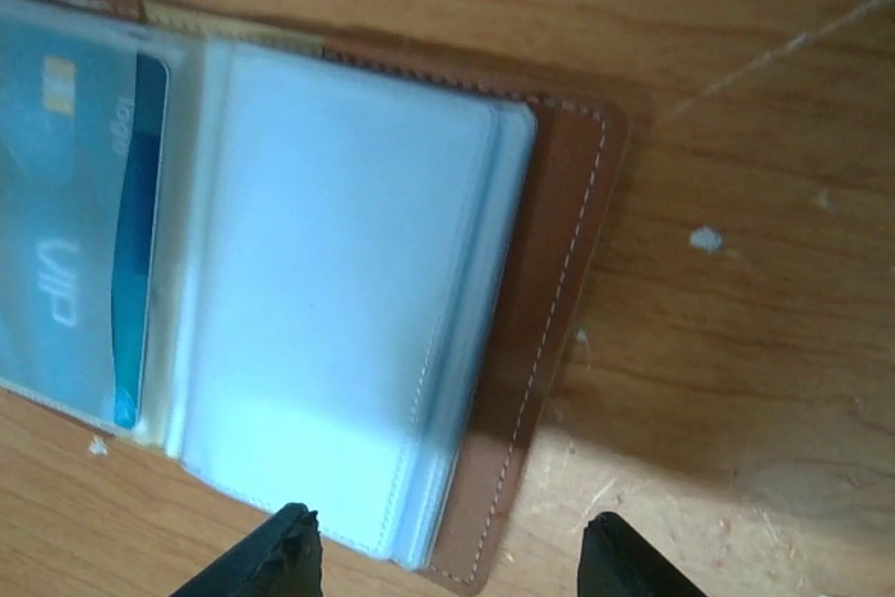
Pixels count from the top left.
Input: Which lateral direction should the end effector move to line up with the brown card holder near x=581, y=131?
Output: Right
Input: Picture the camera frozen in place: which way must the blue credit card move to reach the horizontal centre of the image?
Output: Right
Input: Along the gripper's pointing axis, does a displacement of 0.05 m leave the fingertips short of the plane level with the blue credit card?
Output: Yes
